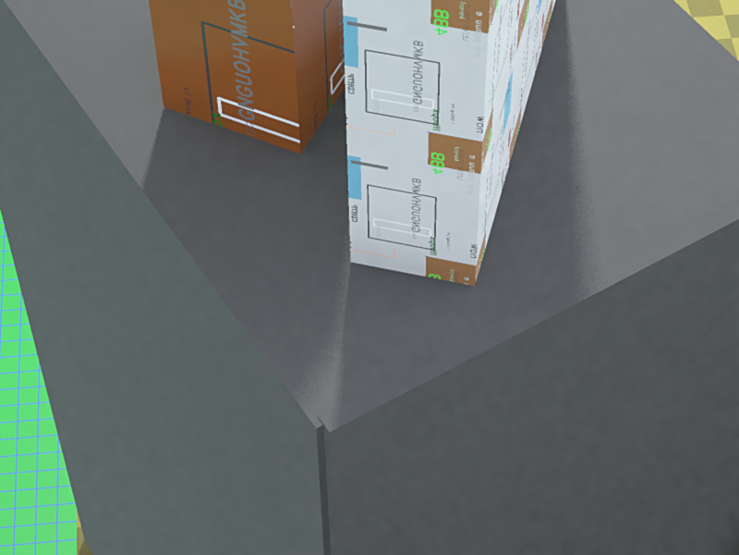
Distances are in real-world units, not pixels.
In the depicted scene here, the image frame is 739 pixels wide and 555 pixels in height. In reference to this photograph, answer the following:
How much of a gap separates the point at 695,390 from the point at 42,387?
1.621 m

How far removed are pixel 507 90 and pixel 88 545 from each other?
829 millimetres

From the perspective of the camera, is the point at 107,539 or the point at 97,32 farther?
the point at 107,539

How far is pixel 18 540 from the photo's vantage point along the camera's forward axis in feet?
7.485

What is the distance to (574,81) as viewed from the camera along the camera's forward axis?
2.879 feet

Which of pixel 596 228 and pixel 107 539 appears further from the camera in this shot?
pixel 107 539

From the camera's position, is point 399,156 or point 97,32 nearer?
point 399,156

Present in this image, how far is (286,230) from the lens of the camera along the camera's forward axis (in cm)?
82.1

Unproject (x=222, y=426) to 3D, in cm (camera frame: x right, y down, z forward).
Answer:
(-7.2, 7.3, 90.1)

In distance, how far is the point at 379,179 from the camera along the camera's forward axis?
29.98 inches

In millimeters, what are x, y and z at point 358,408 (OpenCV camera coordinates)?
(-4, 54, 760)

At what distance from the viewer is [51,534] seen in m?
2.287

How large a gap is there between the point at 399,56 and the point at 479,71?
3.1 centimetres

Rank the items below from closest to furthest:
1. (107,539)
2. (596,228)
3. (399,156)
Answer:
(399,156)
(596,228)
(107,539)

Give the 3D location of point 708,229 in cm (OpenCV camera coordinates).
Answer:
(15.1, -2.1, 81.8)

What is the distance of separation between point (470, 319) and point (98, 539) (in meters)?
0.719

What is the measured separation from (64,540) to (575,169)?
1560 millimetres

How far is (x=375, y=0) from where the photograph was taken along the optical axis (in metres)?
0.684

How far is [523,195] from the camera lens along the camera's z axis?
32.79 inches

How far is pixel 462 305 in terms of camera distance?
0.794m

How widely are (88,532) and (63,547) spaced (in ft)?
2.732

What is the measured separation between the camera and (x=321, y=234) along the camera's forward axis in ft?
2.689

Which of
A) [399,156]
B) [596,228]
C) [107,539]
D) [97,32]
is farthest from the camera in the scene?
[107,539]
